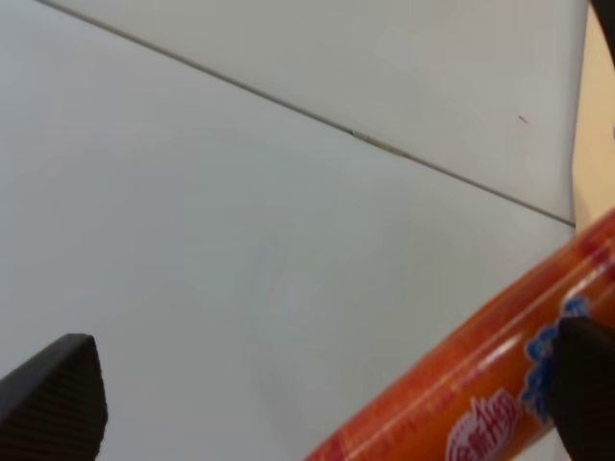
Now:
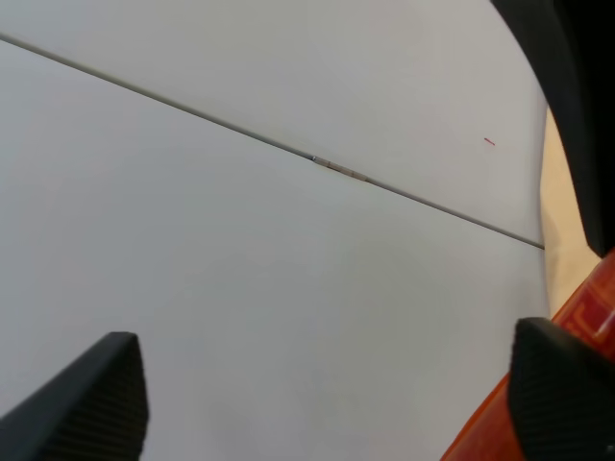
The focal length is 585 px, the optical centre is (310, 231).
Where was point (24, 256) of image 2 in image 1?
[85, 217]
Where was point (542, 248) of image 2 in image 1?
[573, 226]
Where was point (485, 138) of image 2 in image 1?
[519, 116]
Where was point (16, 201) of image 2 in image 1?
[78, 165]
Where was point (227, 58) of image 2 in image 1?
[272, 33]
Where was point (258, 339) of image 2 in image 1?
[298, 303]
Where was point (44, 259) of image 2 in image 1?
[104, 220]
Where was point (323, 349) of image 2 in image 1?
[359, 314]
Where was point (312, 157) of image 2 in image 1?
[352, 132]
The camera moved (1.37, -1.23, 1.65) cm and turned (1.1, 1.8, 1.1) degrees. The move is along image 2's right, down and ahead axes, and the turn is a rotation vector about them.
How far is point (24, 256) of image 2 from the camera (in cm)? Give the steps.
In image 1: (85, 217)
Lens distortion: small
Without the rotation = (85, 217) rotated by (-1.1, -1.8, -1.1) degrees = (64, 233)
Shift in x = 64 - 24 = 40 px
Pixels from centre = 64 - 310 = -246 px
Depth = (focal length * move right - pixels from centre * move ahead) / shift = (585 * 1.37 - (-246) * 1.65) / 40 = (801.45 - (-405.9)) / 40 = 1207.35 / 40 = 30.2 cm
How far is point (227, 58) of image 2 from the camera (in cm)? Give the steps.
In image 1: (272, 33)
Lens distortion: small
Without the rotation = (272, 33) rotated by (-1.1, -1.8, -1.1) degrees = (250, 46)
Shift in x = 250 - 227 = 23 px
Pixels from centre = 250 - 310 = -60 px
Depth = (focal length * move right - pixels from centre * move ahead) / shift = (585 * 1.37 - (-60) * 1.65) / 23 = (801.45 - (-99)) / 23 = 900.45 / 23 = 39.1 cm
